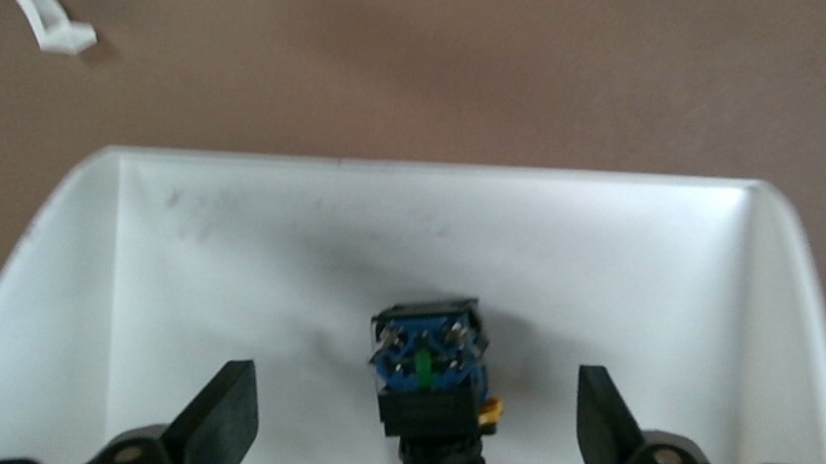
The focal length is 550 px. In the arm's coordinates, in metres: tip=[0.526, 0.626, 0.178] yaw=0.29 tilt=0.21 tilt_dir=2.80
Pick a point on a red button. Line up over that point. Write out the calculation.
Red button: at (425, 371)
Where the gripper would land: (449, 332)
Gap right in the picture ≈ -0.009 m
Gap up in the picture ≈ -0.014 m
Picture right, in the arm's axes = (cos(yaw), sin(yaw)) = (cos(0.29), sin(0.29)) = (0.958, 0.286)
Picture up, in the arm's axes = (-sin(yaw), cos(yaw)) = (-0.286, 0.958)
Move = gap right * picture right + gap up * picture up = -0.009 * (0.958, 0.286) + (-0.014) * (-0.286, 0.958) = (-0.005, -0.016) m
Goal = tip + move = (0.526, 0.626) + (-0.005, -0.016) = (0.521, 0.610) m
Distance to move = sqrt((-0.005)^2 + (-0.016)^2) = 0.017 m
Lined up before the move (within 0.02 m)? 0.017 < 0.02, so yes
